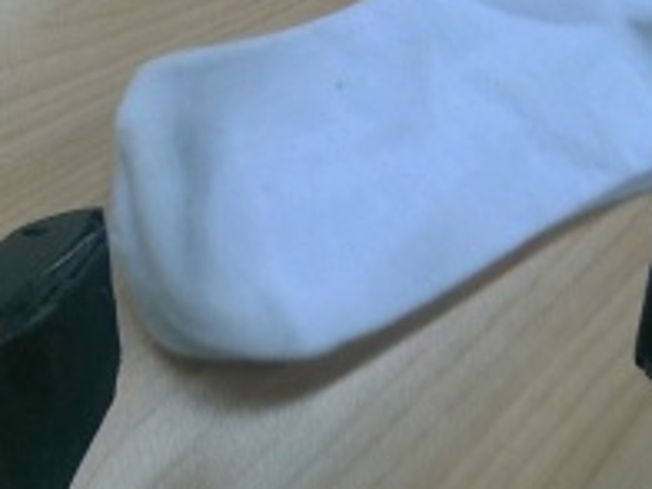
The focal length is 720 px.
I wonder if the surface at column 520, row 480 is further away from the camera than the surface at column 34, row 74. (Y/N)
N.
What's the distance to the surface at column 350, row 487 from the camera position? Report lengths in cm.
14.6 cm.
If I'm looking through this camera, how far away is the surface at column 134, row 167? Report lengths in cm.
16.3 cm.
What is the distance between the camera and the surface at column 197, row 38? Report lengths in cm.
20.1 cm.
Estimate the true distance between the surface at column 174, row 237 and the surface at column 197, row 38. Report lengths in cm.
7.1 cm.
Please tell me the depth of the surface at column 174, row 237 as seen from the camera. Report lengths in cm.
15.7 cm.
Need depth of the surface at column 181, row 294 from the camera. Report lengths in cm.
15.1 cm.
